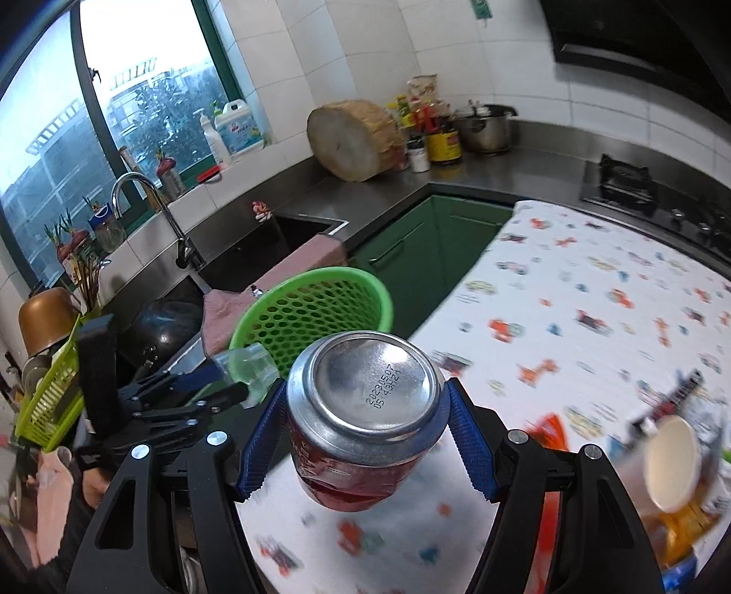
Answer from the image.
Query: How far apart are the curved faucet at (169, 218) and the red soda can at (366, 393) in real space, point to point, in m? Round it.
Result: About 0.87 m.
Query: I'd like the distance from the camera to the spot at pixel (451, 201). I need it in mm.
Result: Looks like 757 mm.
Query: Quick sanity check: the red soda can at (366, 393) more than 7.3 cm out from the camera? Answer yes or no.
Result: Yes
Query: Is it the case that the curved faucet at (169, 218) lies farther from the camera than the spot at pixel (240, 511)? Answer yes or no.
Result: Yes
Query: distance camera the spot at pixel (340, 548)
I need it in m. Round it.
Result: The spot at pixel (340, 548) sits about 0.19 m away.
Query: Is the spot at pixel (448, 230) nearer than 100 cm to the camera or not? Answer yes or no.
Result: Yes
